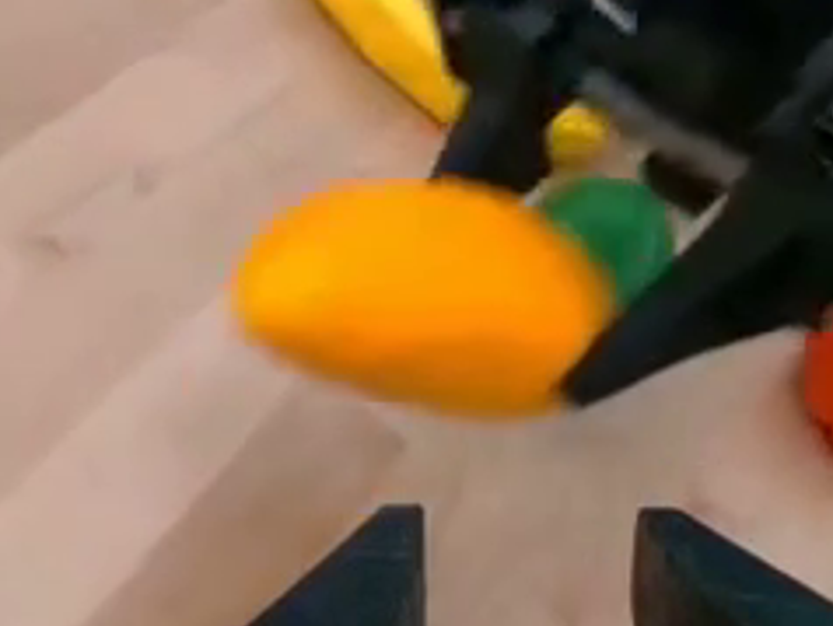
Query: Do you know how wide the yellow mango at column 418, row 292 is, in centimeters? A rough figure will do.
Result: 5cm
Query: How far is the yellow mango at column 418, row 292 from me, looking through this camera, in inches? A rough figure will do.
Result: 10in
